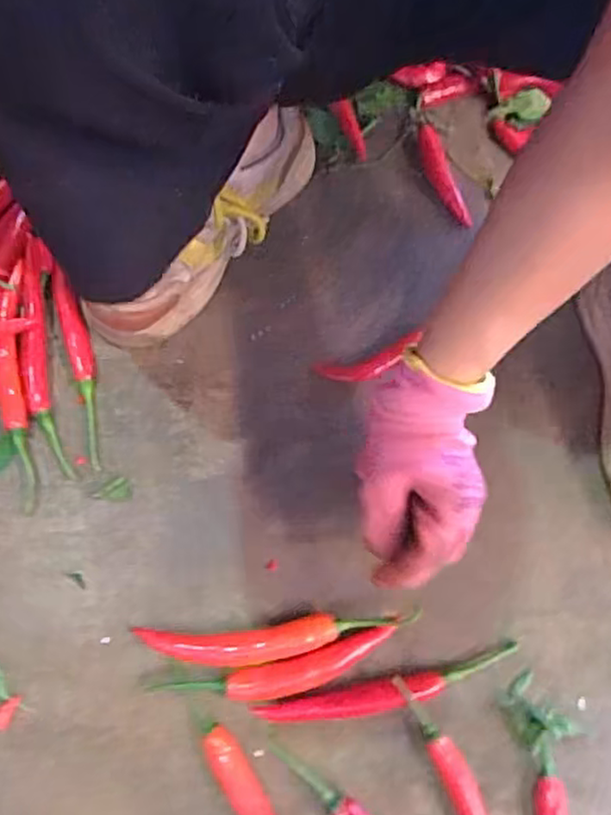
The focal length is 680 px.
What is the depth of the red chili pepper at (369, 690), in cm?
43.9
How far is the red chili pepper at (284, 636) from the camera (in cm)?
44.8
